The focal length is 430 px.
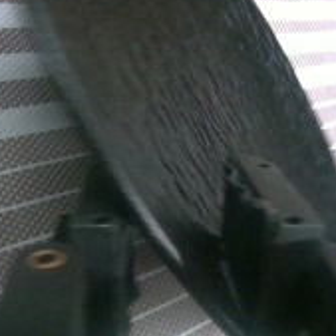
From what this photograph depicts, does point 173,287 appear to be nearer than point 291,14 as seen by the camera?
Yes

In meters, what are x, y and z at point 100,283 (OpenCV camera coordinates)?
(-0.012, 0.020, 0.075)

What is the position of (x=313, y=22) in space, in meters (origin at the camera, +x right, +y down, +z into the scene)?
(0.091, -0.092, 0.282)

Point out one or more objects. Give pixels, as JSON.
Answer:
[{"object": "plate", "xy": [183, 88]}]

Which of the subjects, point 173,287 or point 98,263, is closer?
point 98,263

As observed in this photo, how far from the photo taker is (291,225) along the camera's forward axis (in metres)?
0.077

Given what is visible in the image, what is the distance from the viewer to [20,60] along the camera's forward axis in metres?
0.164

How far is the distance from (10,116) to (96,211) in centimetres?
8.8

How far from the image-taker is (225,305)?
88 millimetres

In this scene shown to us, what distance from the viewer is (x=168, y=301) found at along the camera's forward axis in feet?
0.531

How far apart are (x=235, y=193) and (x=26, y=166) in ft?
0.279

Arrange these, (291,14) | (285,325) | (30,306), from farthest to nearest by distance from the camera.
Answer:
(291,14) → (285,325) → (30,306)

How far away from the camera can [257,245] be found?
8.3 centimetres

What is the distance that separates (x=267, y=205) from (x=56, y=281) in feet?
0.140

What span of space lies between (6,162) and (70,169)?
2.3 cm

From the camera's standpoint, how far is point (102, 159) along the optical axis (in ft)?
0.275

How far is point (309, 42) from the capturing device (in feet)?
0.890

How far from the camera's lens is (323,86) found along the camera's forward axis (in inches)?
10.35
